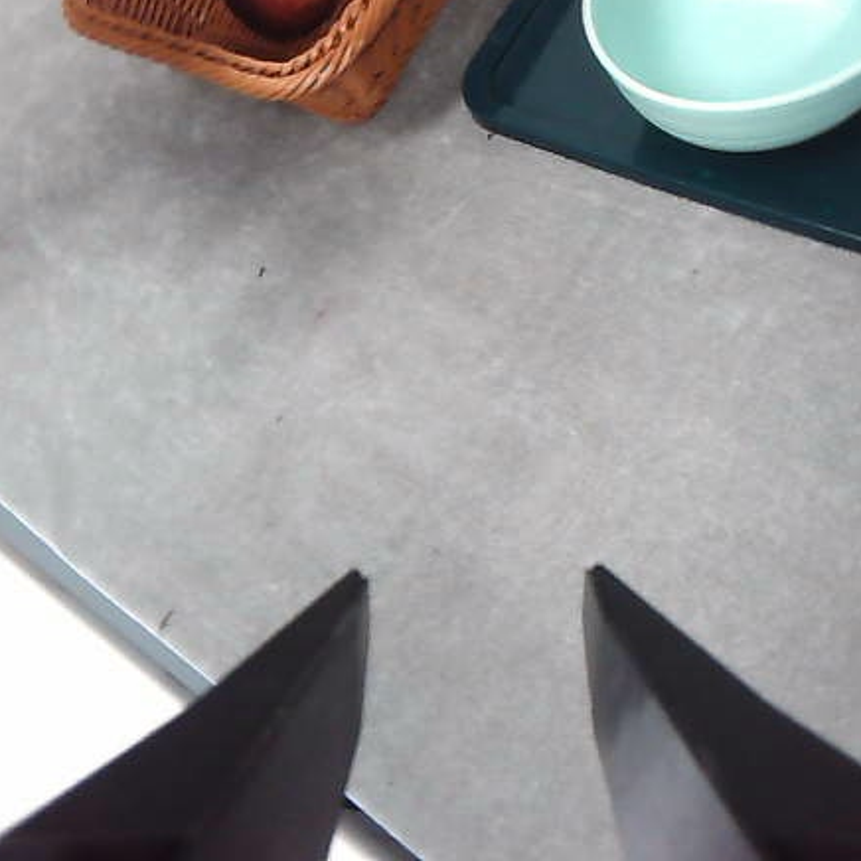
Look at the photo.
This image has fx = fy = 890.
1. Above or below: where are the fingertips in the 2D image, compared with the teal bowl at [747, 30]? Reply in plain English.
The fingertips appear below the teal bowl at [747, 30] in the 2D image.
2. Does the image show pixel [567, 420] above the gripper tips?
Yes.
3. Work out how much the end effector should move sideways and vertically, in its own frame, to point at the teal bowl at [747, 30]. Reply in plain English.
To line the gripper up with the teal bowl at [747, 30] in its own frame, it should move 11.2 centimeters right and 7.5 centimeters up.
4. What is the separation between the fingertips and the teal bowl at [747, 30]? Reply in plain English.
Measured from the fingertips, the teal bowl at [747, 30] is 31.9 centimeters away.
